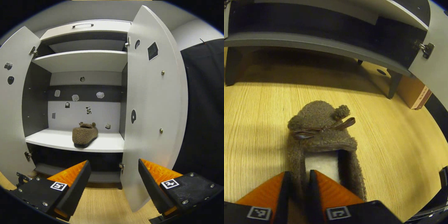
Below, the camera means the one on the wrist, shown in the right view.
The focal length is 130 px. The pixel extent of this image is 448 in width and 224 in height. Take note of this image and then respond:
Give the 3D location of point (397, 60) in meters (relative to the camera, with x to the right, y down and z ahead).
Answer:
(0.225, -0.196, 0.387)

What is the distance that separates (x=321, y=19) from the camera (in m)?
0.357

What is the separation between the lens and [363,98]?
0.381m

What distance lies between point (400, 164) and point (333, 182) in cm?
22.0

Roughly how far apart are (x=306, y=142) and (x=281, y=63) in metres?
0.359

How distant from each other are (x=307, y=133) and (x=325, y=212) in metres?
0.097

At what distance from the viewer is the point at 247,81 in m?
0.268

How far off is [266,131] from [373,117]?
25.6 centimetres

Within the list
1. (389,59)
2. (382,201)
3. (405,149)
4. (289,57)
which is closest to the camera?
(382,201)

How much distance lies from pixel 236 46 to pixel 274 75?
5.97 inches

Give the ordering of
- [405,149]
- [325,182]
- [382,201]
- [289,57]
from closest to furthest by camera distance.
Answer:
1. [325,182]
2. [382,201]
3. [405,149]
4. [289,57]

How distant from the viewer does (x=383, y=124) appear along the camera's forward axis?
332mm

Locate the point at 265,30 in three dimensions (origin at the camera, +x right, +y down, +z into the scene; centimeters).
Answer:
(-14.0, -21.4, 21.2)

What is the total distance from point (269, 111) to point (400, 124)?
356mm

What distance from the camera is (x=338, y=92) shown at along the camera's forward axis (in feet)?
1.163

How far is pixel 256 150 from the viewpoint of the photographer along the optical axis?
0.554ft

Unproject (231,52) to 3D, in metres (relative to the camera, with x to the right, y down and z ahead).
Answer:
(-0.200, -0.144, 0.177)

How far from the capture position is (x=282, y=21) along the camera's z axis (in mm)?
311

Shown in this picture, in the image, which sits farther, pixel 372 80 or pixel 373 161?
pixel 372 80

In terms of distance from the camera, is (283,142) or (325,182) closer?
(325,182)

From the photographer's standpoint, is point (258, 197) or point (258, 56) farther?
point (258, 56)

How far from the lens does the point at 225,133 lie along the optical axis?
162 mm

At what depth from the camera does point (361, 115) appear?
0.321m
